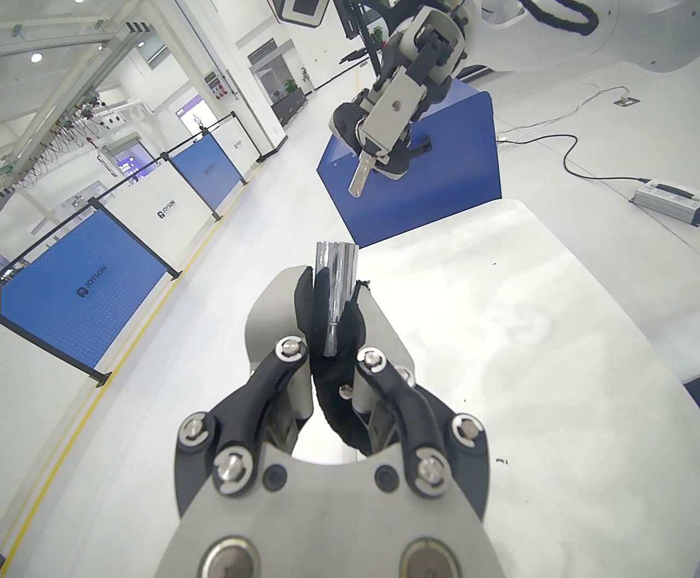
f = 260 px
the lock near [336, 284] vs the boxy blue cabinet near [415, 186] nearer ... the lock
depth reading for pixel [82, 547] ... 1.17 m
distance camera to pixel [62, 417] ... 2.22 m
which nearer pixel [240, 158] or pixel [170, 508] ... pixel [170, 508]
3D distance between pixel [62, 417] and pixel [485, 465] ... 3.54 m
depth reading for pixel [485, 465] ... 0.06 m
